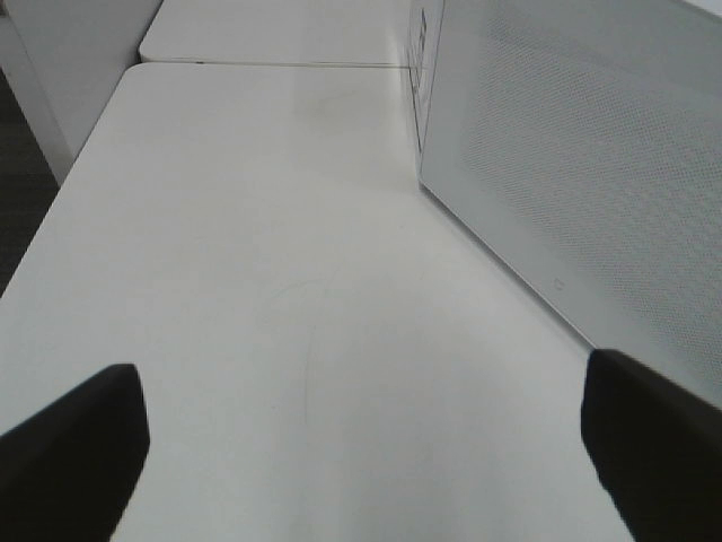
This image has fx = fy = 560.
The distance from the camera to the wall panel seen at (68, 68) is 54.4 centimeters.
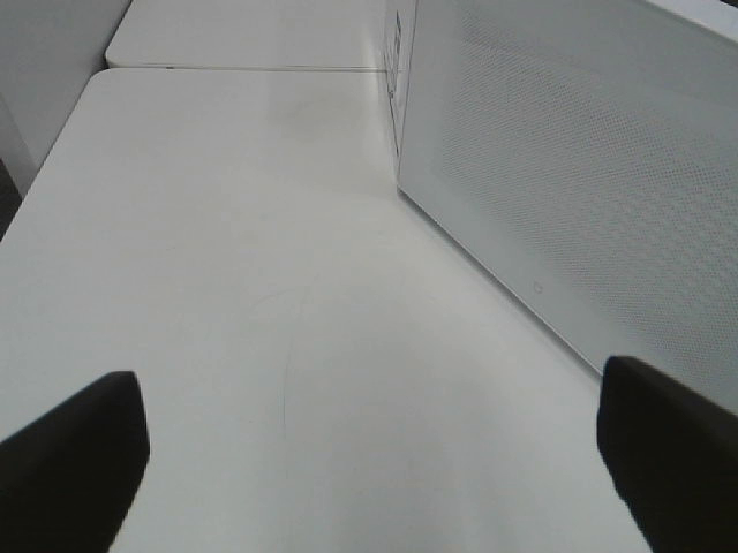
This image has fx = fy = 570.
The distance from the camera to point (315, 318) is 43.6 centimeters.
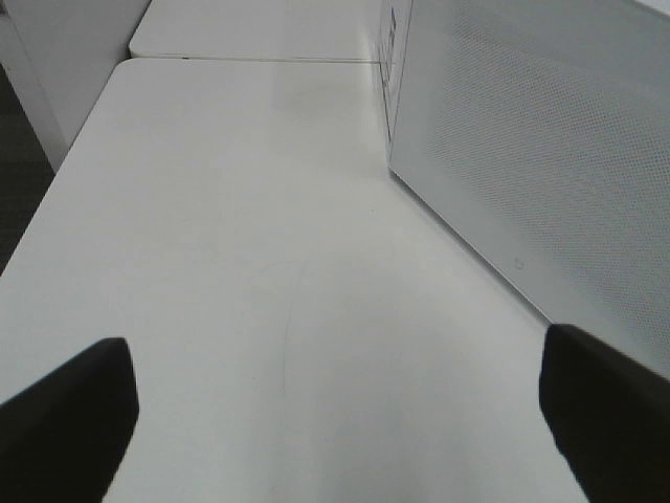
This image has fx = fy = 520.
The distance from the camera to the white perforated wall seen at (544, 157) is 35.9 centimeters.
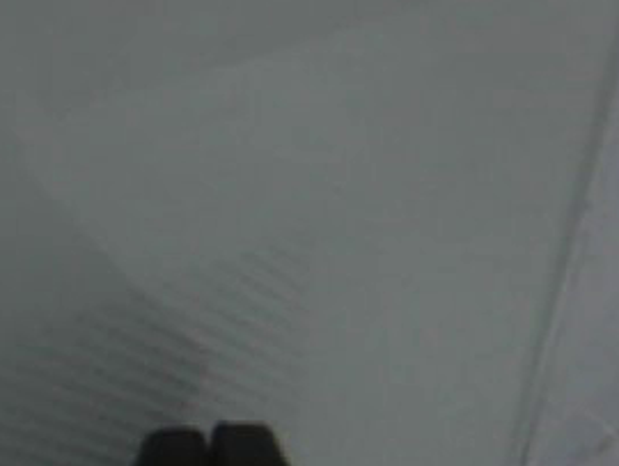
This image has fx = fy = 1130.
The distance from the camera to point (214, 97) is 10.4 centimeters.
